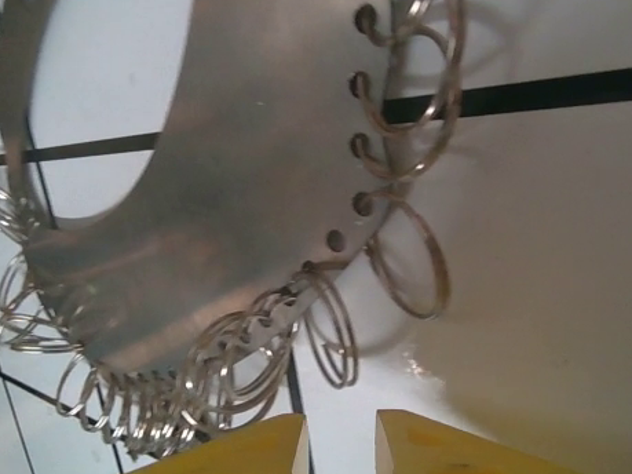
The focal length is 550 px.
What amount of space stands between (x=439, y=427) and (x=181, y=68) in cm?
8.9

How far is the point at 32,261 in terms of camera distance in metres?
0.194

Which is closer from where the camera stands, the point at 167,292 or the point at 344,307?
the point at 344,307

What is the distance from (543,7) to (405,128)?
26 millimetres

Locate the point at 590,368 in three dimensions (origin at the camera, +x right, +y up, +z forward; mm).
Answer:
(40, -19, 78)

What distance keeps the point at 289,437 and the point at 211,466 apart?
12mm

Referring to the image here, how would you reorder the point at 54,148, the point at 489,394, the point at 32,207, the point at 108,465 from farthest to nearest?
the point at 108,465 → the point at 32,207 → the point at 54,148 → the point at 489,394

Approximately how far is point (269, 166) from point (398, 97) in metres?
0.031

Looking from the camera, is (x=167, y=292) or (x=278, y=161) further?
(x=167, y=292)

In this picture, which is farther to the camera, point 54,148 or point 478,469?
point 54,148

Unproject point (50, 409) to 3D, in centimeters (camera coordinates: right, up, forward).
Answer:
(-11.3, -7.3, 23.2)

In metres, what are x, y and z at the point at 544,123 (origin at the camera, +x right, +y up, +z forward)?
(0.031, 0.016, 0.073)

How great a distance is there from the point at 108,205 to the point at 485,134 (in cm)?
11.2

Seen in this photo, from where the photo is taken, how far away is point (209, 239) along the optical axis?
12.5cm

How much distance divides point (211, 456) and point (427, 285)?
4.4 centimetres

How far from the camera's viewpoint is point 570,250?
0.248 feet

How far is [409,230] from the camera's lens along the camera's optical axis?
0.302 feet

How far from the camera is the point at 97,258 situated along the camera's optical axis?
165mm

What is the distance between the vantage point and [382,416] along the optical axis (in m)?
0.085

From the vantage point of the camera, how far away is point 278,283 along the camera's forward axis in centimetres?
11.3

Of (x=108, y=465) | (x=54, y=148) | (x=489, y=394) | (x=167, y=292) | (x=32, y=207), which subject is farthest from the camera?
(x=108, y=465)

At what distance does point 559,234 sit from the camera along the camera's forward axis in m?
0.076

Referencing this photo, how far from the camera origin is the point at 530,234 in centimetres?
7.9
